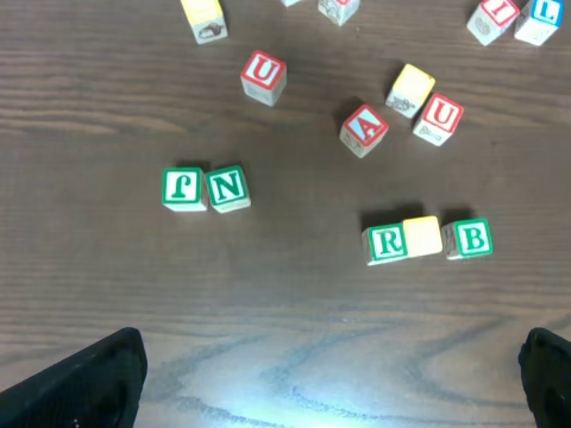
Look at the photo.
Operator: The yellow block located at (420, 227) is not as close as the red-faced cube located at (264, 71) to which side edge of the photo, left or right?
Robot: Left
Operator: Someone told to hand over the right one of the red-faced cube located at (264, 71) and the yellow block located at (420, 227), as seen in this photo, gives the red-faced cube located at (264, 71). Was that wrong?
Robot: Yes
